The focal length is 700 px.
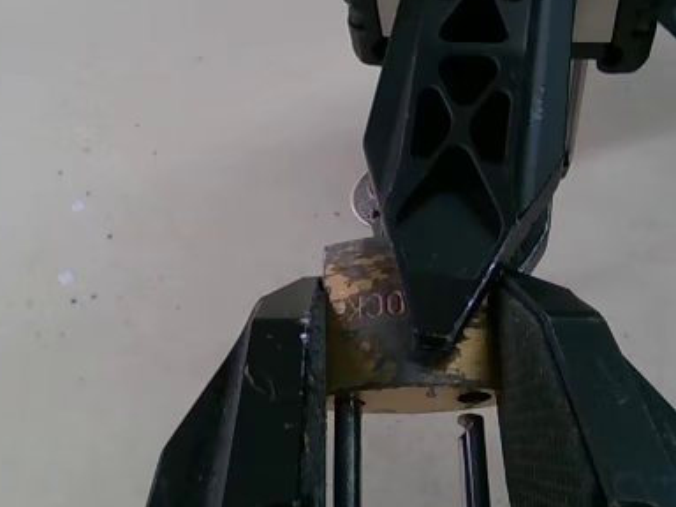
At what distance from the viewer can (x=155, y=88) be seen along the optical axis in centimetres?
30.9

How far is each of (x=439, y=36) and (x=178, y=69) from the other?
240 mm

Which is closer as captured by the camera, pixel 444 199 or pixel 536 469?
pixel 536 469

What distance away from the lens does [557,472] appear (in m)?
0.068

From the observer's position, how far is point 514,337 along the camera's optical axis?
0.084 m

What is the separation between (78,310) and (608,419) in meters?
0.199

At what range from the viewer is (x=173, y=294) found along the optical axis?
0.233m

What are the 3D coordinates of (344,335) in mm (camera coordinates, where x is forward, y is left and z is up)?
(92, -1, -11)

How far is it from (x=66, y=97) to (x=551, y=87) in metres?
0.261

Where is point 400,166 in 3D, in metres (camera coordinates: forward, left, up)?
(0.097, -0.009, 0.012)

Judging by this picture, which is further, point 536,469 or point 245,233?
point 245,233

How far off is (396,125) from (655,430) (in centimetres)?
5.4

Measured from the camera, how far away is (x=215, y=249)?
0.807 feet

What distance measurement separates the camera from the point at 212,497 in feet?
0.202

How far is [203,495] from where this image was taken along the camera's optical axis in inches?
2.46

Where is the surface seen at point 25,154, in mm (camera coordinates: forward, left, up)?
(283, 128, 41)

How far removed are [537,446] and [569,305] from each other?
0.016 meters

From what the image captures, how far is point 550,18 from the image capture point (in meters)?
0.104

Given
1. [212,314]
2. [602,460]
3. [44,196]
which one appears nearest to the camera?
[602,460]

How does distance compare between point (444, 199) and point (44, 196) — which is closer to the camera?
point (444, 199)

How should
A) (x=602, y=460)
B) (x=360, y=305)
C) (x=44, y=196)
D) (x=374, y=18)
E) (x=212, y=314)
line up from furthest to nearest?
(x=44, y=196) > (x=212, y=314) > (x=374, y=18) > (x=360, y=305) > (x=602, y=460)

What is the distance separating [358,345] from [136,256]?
6.72 inches

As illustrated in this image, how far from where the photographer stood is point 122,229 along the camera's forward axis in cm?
25.3
